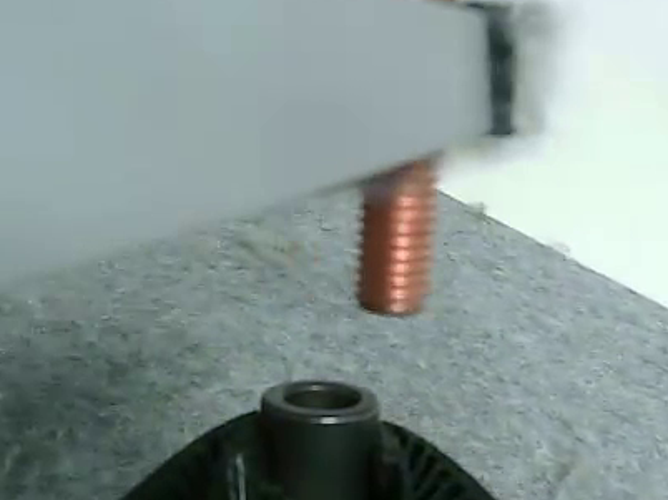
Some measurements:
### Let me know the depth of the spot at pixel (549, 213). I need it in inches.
The camera is 18.9 in from the spot at pixel (549, 213).

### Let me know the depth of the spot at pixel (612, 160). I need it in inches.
The camera is 17.6 in from the spot at pixel (612, 160).

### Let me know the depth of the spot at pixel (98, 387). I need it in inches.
The camera is 11.5 in from the spot at pixel (98, 387).

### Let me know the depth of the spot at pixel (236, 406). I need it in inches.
The camera is 11.7 in from the spot at pixel (236, 406).

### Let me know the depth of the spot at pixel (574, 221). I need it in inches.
The camera is 18.6 in from the spot at pixel (574, 221).

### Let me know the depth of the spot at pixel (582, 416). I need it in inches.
The camera is 13.4 in from the spot at pixel (582, 416).

